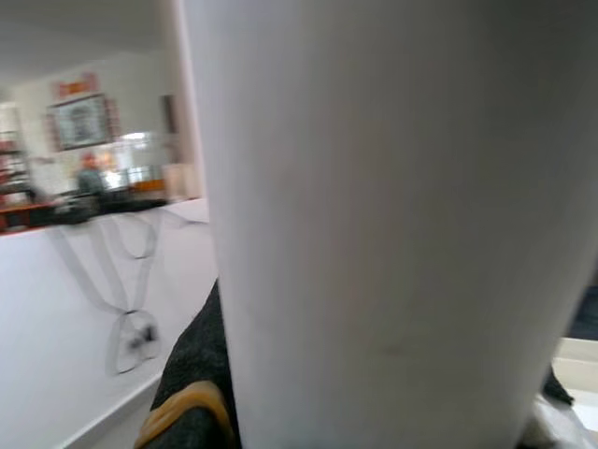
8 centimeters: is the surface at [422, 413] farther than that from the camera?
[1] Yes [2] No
[2]
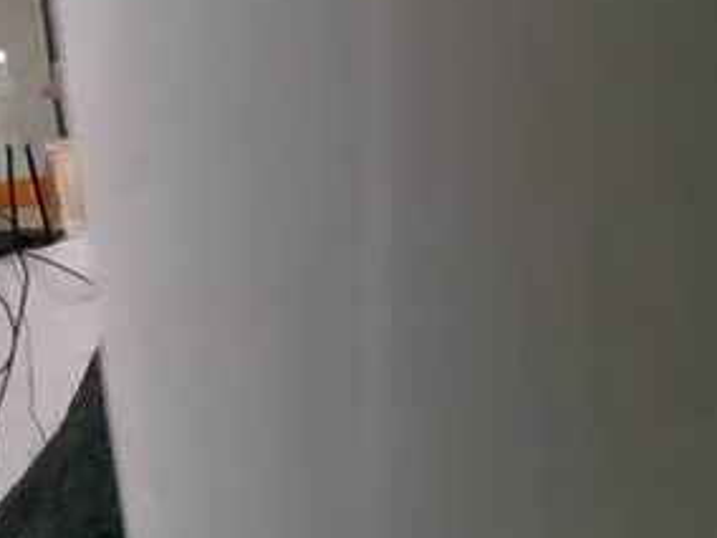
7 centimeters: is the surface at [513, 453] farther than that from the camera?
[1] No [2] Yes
[1]
